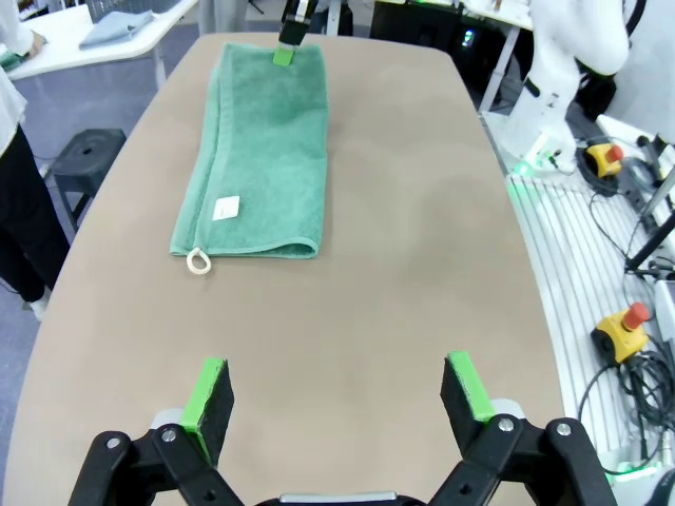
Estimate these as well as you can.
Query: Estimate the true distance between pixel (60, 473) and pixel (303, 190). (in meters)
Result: ~0.435 meters
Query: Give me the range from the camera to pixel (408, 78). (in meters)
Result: ~0.698 meters
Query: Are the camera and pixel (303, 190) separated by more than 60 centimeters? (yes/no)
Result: no
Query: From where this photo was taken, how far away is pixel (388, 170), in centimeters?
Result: ~53.1 centimeters
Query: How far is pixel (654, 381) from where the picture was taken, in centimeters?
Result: ~51.4 centimeters
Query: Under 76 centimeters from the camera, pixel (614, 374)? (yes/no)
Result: yes
